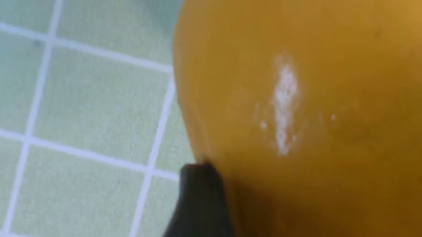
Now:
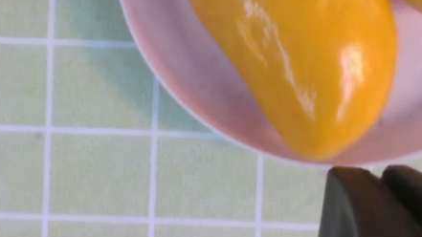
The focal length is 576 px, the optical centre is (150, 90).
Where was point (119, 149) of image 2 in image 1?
[129, 81]
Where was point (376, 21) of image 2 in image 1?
out of view
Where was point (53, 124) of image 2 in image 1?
[57, 35]
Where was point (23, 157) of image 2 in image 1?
[15, 65]
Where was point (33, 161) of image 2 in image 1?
[26, 72]
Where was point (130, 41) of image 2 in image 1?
out of view
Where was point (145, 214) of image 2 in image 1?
[144, 161]
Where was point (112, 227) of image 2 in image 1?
[102, 168]
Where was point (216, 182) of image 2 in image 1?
hidden
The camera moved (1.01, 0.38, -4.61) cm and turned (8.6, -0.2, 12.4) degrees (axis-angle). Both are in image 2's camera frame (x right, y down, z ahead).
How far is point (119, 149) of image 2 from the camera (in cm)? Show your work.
In image 1: (129, 81)
Lens distortion: small
With the camera's turn undone = (129, 81) rotated by (-8.6, 0.2, -12.4) degrees = (139, 172)
Parallax in y = 172 - 149 = 23 px
Pixels from centre = 172 - 90 = 82 px
Depth = (focal length × move down - pixels from centre × move ahead) / parallax = (576 × 0.38 - 82 × (-4.61)) / 23 = (218.88 - (-378.02)) / 23 = 596.9 / 23 = 26.0 cm
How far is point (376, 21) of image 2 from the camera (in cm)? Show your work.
In image 1: out of view, so can't triangulate
Depth by eye ≈ 20.9 cm
